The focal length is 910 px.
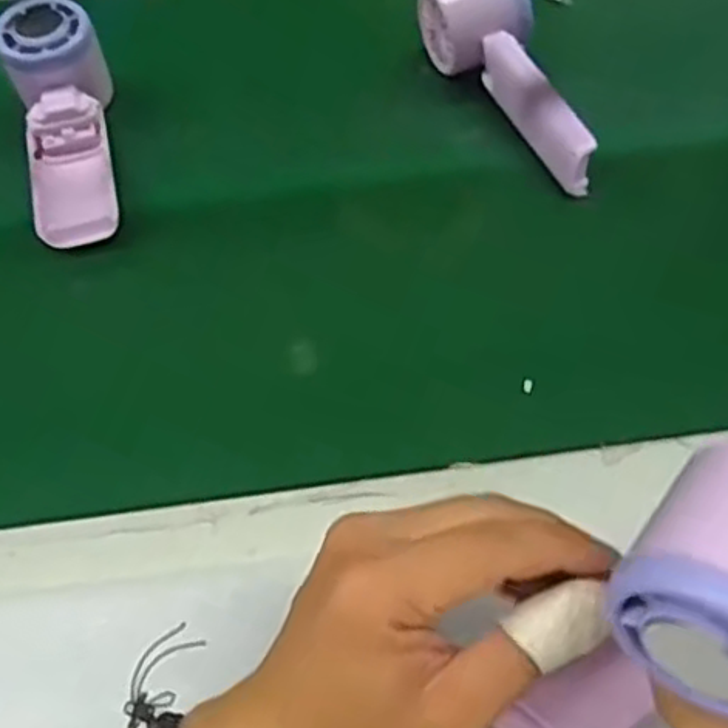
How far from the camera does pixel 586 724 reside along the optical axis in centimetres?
33.1

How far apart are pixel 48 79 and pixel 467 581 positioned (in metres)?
0.421

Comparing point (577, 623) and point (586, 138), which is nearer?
point (577, 623)

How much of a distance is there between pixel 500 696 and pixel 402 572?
54 millimetres

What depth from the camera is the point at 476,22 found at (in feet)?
1.798

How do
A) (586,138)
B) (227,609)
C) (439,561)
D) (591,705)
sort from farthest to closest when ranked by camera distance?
(586,138)
(227,609)
(591,705)
(439,561)

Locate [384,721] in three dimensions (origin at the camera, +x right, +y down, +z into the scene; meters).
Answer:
(0.006, 0.107, 0.272)

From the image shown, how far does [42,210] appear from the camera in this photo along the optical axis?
503mm

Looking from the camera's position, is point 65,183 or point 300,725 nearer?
point 300,725

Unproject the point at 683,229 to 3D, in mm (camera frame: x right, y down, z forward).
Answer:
(254, -107, 717)

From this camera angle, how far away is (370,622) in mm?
263

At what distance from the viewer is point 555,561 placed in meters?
0.272

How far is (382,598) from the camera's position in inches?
10.37

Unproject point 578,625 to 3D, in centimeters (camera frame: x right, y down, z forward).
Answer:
(6.6, 8.1, 27.8)

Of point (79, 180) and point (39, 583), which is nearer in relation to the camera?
point (39, 583)

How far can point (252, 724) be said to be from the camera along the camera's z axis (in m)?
0.286

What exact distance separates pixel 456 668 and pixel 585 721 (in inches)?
3.29

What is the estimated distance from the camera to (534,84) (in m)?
0.507

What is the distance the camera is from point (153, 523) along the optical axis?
422 mm

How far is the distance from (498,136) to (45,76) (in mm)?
277

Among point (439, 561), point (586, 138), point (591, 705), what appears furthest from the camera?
point (586, 138)

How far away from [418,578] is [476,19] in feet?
1.292

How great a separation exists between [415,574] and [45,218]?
1.081ft
